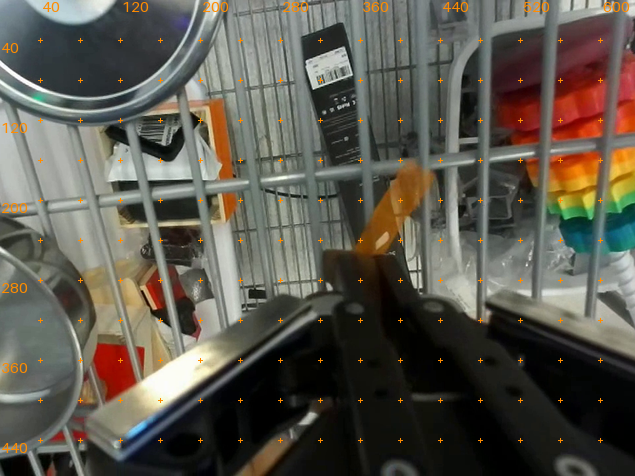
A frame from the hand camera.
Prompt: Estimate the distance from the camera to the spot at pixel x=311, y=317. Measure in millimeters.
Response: The spot at pixel x=311, y=317 sits about 123 mm away.

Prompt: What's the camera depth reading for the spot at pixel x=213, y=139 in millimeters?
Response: Estimated at 519 mm.

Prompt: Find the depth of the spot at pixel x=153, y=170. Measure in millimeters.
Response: 547 mm, roughly.

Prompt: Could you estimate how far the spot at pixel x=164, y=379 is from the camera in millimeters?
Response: Its depth is about 95 mm.

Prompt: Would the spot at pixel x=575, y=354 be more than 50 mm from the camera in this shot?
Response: yep

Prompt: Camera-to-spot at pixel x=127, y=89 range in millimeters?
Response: Looks like 163 mm.

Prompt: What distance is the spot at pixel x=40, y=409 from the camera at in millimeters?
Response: Roughly 193 mm from the viewpoint.

